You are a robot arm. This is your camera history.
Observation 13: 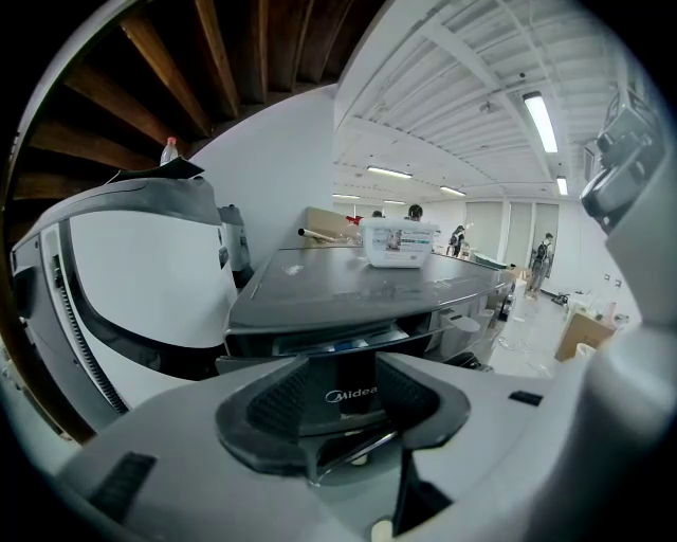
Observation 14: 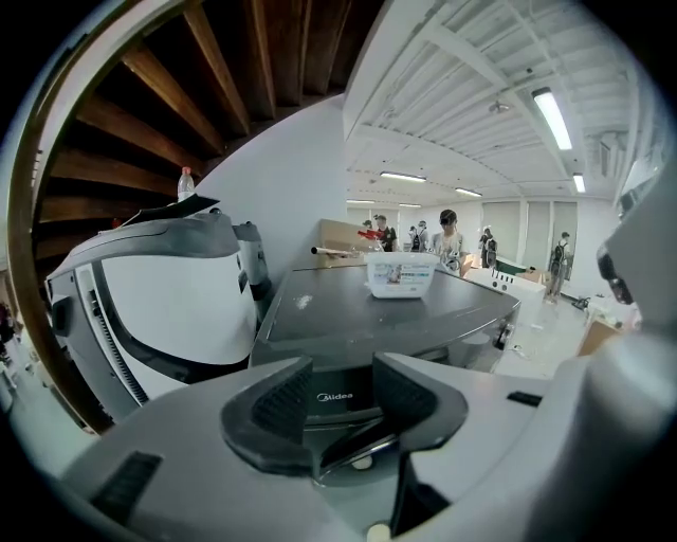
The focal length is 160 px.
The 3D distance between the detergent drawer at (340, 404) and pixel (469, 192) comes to 19 ft.
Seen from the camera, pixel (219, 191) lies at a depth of 4 ft.
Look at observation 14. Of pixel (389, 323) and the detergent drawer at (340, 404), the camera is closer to the detergent drawer at (340, 404).
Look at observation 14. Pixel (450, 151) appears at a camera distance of 7 ft.
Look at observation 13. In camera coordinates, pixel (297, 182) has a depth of 4 ft.
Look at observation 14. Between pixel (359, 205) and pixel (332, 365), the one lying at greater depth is pixel (359, 205).
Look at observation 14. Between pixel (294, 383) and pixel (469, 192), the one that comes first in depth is pixel (294, 383).
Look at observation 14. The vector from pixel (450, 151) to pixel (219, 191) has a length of 12 ft.
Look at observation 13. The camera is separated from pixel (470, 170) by 9 ft.
